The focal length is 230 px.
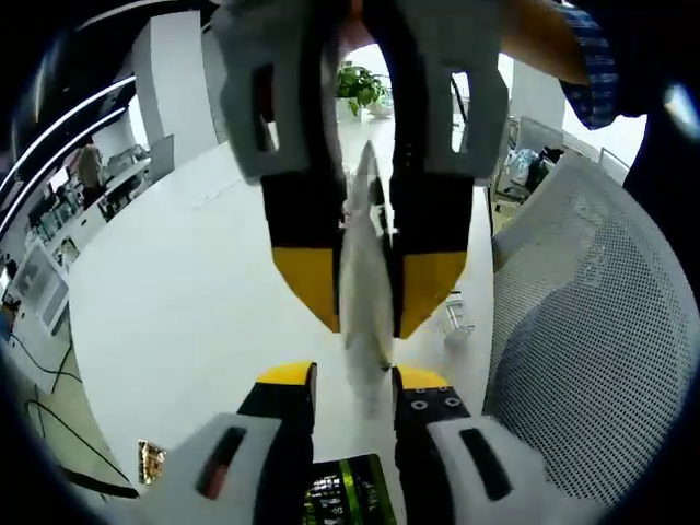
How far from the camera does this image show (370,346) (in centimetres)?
7.9

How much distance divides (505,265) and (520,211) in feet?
0.270

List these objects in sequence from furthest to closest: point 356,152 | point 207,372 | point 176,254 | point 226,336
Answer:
point 356,152
point 176,254
point 226,336
point 207,372

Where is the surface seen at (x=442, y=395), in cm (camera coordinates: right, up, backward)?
(3.5, -5.2, -7.6)

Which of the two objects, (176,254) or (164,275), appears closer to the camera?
(164,275)

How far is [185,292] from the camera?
0.258 metres

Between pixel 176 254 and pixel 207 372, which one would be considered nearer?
pixel 207 372

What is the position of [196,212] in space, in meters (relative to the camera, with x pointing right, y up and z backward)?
(-0.350, 0.111, -0.417)

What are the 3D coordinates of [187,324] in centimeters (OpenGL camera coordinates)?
(-20.4, -7.5, -22.2)

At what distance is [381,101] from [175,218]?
1119mm

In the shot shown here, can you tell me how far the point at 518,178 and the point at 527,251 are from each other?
153.3cm

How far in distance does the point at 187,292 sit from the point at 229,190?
0.315 m

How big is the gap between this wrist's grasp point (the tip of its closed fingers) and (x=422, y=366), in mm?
101

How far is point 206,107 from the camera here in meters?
1.954

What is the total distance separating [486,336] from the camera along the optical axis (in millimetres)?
203

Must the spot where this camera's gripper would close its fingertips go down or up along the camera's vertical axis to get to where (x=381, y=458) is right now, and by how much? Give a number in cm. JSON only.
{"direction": "down", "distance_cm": 10.3}

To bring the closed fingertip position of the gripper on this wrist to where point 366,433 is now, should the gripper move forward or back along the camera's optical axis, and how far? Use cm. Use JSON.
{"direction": "forward", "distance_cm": 2.4}

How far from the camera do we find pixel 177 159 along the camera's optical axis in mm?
1906

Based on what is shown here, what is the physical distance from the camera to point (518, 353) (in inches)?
7.24

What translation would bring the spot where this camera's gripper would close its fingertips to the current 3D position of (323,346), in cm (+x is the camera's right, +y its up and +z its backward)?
(-2.7, -2.8, -8.4)

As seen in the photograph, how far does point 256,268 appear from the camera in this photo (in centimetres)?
28.6

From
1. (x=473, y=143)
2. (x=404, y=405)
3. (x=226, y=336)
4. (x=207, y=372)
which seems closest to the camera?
(x=473, y=143)

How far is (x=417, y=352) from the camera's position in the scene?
199mm

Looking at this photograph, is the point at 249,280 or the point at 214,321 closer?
the point at 214,321

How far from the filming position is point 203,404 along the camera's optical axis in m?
0.158

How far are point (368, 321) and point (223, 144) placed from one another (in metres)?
1.252

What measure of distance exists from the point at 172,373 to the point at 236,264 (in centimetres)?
17.4
